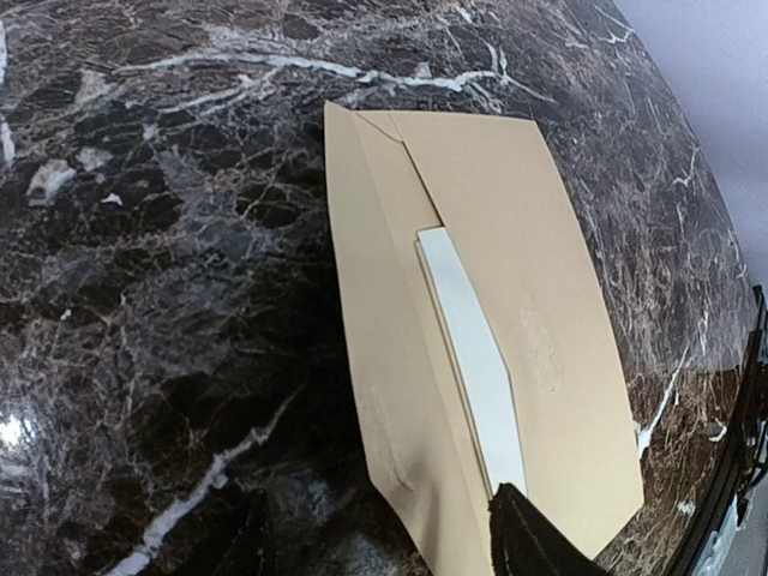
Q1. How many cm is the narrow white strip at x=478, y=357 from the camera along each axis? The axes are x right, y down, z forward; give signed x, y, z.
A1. (3.7, 2.4, 14.4)

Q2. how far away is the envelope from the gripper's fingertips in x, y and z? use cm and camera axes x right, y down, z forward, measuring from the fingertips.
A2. (3.0, -7.1, 6.0)

